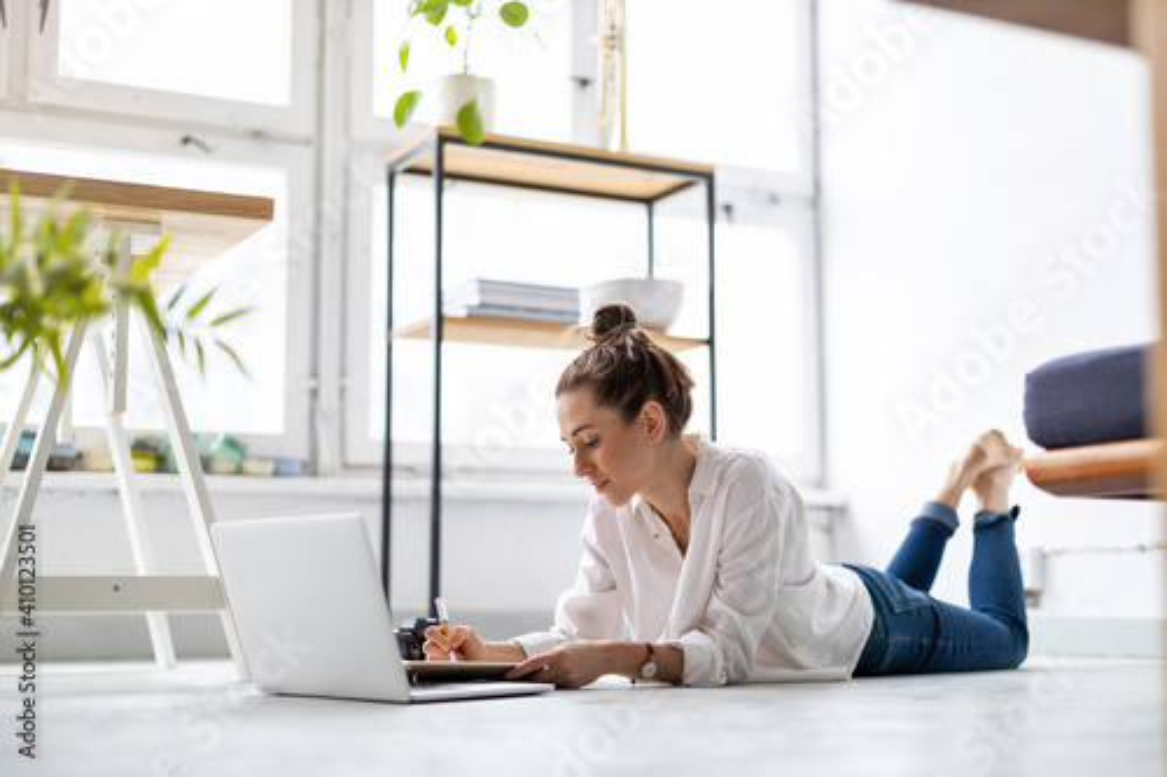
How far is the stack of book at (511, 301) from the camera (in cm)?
310.9
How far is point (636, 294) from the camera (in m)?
3.211
